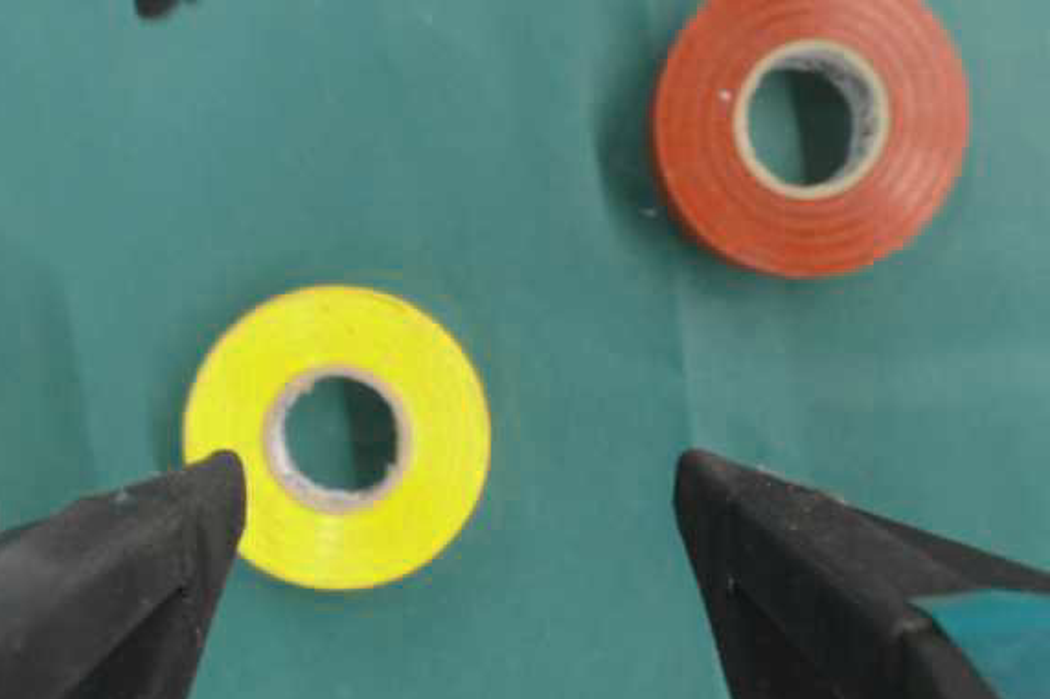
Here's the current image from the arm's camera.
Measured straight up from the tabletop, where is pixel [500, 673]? 0.0 inches
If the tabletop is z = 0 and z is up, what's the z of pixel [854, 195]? 0.7 inches
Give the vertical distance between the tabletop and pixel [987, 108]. 0.0 inches
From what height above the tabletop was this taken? 11.9 inches
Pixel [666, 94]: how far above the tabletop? 0.7 inches
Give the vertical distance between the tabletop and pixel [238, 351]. 0.7 inches
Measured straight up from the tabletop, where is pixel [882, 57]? 0.7 inches
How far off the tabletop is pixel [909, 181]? 0.7 inches
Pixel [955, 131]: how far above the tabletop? 0.7 inches
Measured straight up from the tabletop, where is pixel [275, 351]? 0.7 inches
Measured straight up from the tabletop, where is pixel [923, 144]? 0.7 inches
